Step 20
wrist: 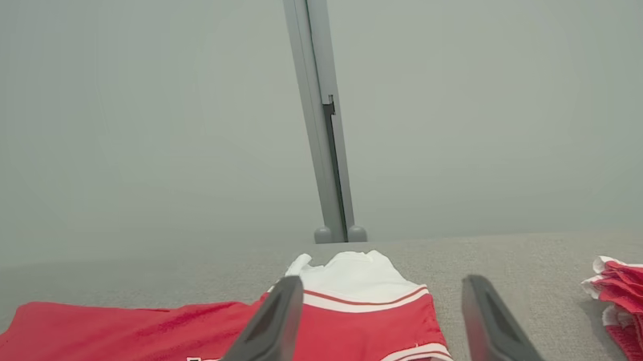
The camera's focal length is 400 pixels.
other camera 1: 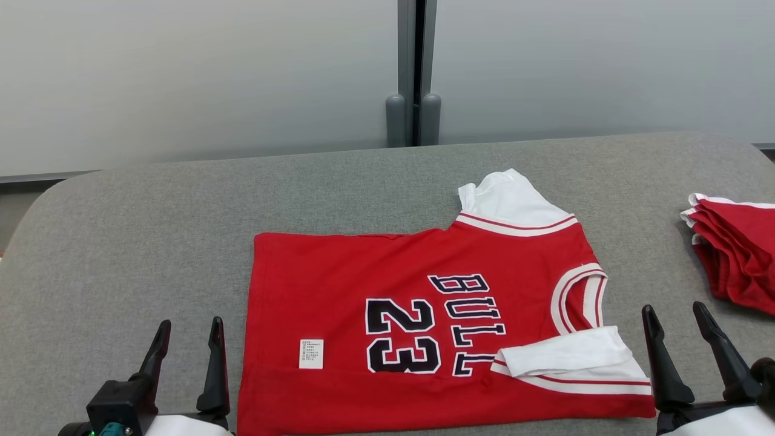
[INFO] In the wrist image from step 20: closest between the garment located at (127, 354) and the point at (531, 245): the garment located at (127, 354)
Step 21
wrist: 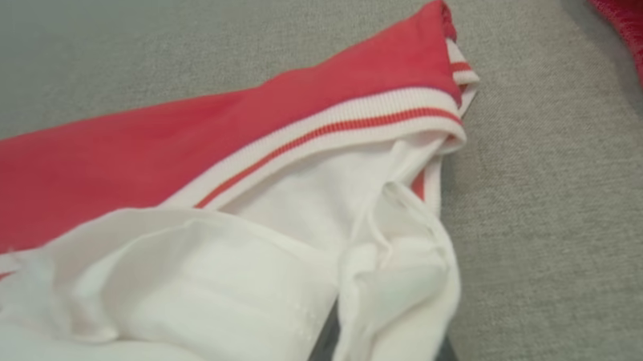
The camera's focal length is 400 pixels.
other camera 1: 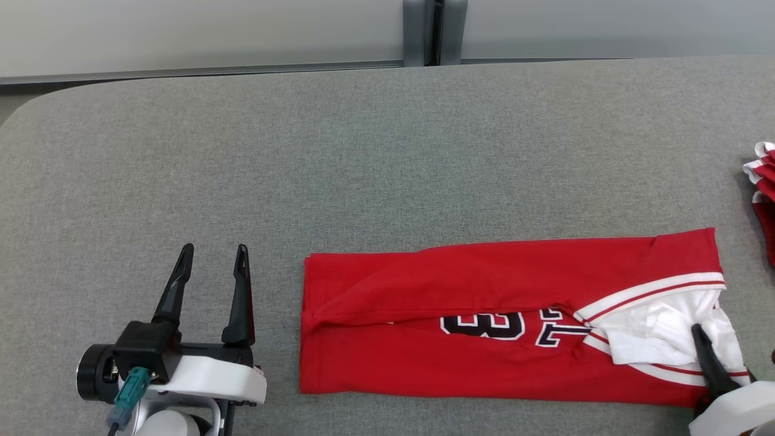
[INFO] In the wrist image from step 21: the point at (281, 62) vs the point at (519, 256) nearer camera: the point at (519, 256)
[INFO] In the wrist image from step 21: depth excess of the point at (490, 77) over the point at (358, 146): 4 cm
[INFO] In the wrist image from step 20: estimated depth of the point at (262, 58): 77 cm
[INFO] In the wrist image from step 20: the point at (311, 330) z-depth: 33 cm
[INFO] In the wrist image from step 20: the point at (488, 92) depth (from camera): 70 cm
